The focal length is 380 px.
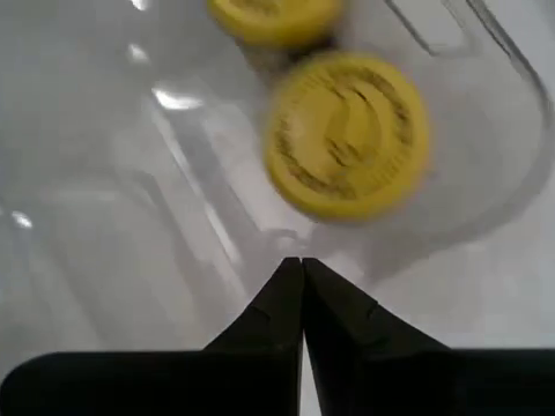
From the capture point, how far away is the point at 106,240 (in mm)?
246

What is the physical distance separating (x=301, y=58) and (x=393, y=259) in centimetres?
13.2

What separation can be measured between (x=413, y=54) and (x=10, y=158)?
0.279 meters

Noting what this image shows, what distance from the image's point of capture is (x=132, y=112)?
0.246 m

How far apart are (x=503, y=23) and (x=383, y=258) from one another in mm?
146

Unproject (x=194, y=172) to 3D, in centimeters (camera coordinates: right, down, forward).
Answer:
(-5.3, -2.3, 23.7)

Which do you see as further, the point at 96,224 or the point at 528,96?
the point at 96,224

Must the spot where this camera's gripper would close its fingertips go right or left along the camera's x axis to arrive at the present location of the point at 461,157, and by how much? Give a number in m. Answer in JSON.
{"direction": "right", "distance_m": 0.095}

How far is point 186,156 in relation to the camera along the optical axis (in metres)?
0.238

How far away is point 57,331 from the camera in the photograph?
0.251 metres

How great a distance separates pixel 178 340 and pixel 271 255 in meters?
0.082

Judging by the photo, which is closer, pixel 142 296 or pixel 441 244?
pixel 441 244

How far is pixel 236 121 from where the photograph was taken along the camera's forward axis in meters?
0.233

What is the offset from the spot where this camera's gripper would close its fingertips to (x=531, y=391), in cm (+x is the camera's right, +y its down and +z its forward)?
(1.6, -0.2, -7.4)

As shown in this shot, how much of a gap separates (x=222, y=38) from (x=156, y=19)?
49 millimetres

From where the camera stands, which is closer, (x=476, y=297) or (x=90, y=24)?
(x=476, y=297)

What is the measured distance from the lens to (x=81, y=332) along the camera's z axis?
0.812ft

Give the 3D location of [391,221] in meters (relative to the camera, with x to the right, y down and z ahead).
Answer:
(0.065, 0.008, 0.216)

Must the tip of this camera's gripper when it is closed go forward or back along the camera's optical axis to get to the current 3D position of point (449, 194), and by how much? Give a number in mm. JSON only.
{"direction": "forward", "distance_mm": 101}

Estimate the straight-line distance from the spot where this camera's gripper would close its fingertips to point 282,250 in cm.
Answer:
11.7

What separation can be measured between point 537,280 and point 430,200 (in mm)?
69

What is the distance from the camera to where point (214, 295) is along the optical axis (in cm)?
23.2

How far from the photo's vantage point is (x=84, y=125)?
0.252 metres

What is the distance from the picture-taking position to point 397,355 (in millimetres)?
56

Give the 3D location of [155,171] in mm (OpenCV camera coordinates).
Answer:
(-80, -24, 242)
